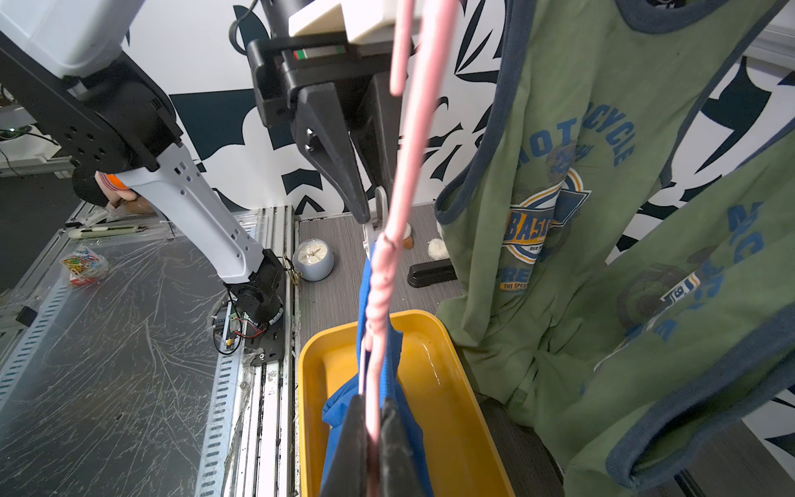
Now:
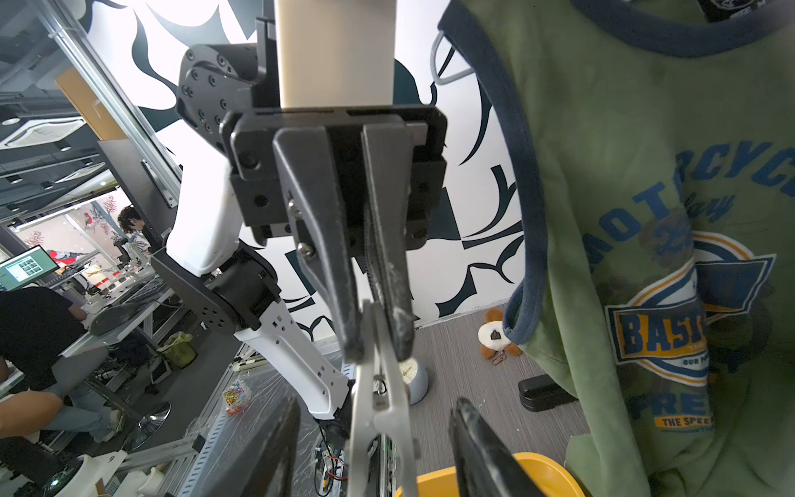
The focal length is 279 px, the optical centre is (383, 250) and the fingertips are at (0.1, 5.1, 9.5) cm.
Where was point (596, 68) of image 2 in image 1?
[586, 1]
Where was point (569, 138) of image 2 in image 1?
[544, 57]
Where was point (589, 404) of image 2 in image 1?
[478, 268]
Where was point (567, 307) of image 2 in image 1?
[492, 197]
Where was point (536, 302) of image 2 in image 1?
[469, 191]
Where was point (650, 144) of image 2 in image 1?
[584, 85]
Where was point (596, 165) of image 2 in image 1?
[549, 88]
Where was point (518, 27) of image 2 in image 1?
out of view
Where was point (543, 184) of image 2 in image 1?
[517, 88]
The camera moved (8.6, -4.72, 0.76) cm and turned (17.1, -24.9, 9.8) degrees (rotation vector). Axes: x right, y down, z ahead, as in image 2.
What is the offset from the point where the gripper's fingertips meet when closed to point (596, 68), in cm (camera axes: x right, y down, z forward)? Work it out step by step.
Match in image 1: (586, 1)
Lens distortion: small, but non-square pixels can throw off triangulation
Estimated depth ~ 18.1 cm
Right of the camera ~ 13.9 cm
Down from the camera ~ -11.1 cm
Offset = (right, down, depth) - fingertips = (13.9, -11.1, 18.1) - (0.1, 5.1, 9.5) = (13.8, -16.2, 8.6) cm
Between the fingers? no
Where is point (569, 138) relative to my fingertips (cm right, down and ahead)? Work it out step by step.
Match in image 1: (544, 57)
Lens distortion: small, but non-square pixels can throw off triangulation
Estimated depth ~ 20.1 cm
Right of the camera ~ 13.5 cm
Down from the camera ~ -7.5 cm
Offset = (right, down, depth) - fingertips = (13.5, -7.5, 20.1) - (0.1, 5.1, 9.5) = (13.4, -12.6, 10.6) cm
Between the fingers? no
